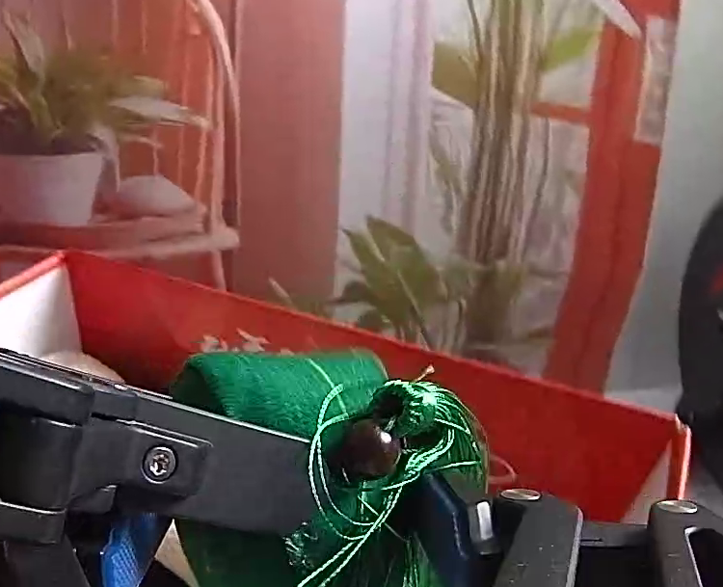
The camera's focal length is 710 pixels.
Where in the image do you see the tassel, and how far from the camera (in mm)? (Use "n/a" if it's out of view.)
Answer:
(x=376, y=545), 129 millimeters
Find the dark bead. Give the pixel, then the depth in mm. (Use "n/a" if it's out of view.)
Answer:
(x=371, y=443), 124 millimeters
quick q: point (x=650, y=144) under 300 millimeters from the cam? (Y/N)
Answer:
N.
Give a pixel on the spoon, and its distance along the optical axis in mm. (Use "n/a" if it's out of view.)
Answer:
n/a
I want the one farther from the camera, point (x=259, y=65) or point (x=654, y=544).
Answer:
Point (x=259, y=65).
